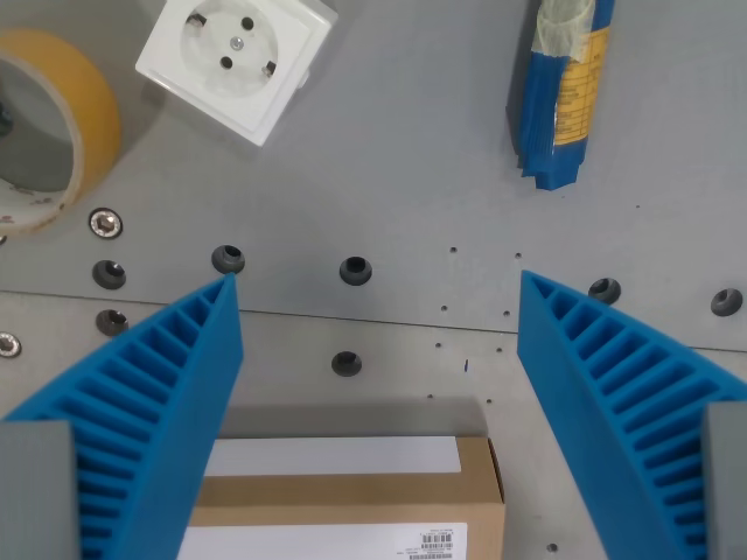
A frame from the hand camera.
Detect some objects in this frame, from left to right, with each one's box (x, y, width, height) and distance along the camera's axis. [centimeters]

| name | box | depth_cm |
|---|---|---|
| yellow tape roll | [0, 29, 121, 207] | 32.1 |
| white power socket | [135, 0, 202, 146] | 31.1 |
| cardboard box | [179, 438, 325, 122] | 39.0 |
| blue taped battery pack | [519, 0, 95, 190] | 31.7 |

